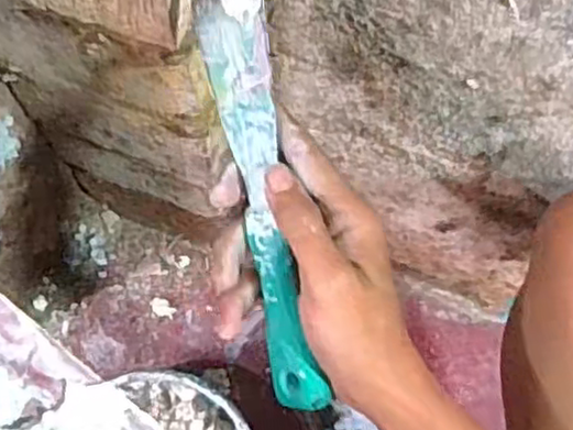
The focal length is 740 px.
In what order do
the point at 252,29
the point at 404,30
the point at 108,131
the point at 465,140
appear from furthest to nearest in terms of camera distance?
1. the point at 108,131
2. the point at 465,140
3. the point at 404,30
4. the point at 252,29

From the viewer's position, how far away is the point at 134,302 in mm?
762

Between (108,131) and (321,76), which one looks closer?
(321,76)

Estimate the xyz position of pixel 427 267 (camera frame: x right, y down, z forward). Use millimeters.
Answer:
(139, 52, 731)

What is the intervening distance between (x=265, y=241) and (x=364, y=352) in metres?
0.068

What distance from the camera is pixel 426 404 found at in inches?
12.79

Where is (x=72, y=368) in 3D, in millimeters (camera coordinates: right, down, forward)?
(-92, 66, 318)

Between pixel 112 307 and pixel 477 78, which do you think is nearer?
pixel 477 78

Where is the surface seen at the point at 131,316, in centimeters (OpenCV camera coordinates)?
(-15.9, 10.4, 75.9)

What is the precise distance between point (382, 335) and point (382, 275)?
0.026m

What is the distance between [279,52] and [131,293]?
38.6 cm

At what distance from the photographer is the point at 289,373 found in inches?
13.73

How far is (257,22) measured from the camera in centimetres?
32.9

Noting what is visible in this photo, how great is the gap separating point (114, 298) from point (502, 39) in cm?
52.0

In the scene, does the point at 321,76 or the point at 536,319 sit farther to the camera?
the point at 321,76

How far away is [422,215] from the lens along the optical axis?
613 mm

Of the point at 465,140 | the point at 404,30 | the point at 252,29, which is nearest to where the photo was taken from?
the point at 252,29

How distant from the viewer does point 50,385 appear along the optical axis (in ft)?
1.025

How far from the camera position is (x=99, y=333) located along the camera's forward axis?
2.474ft

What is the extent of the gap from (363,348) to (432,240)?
34.9 centimetres

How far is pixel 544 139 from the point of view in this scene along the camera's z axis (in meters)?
0.432

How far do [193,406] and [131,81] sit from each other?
12.73 inches

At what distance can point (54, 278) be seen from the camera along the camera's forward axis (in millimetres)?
779
